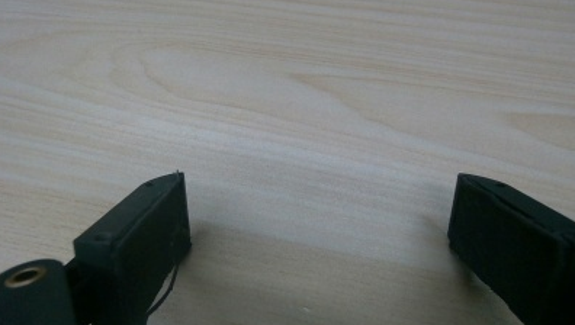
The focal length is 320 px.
### Who's closer to the camera, the point at <429, 234> or the point at <176, 41>?
That would be the point at <429, 234>.

### Any idea how far the point at <385, 319> is from the point at <109, 129>? Measure in cm. A rough figure will do.
Roughly 12 cm.

### Is the point at <385, 319> nearer to the camera than the point at <109, 129>, or the other way round?
the point at <385, 319>

### If I'm looking through this camera, how far away is the point at <26, 141>? Measure in cm. A rough figure will do.
12 cm, roughly.

### Can you measure the point at <180, 270> to the point at <176, 41>? Measure in cm. A rough figure will do.
About 11 cm apart.

### Taking 7 cm as the threshold, is the point at <362, 231> beyond it from the camera? (Y/N)
Y

### Please report the distance between the lens and the point at <180, 270>. Measure in cm. A rough figure will do.
It's roughly 10 cm from the lens.

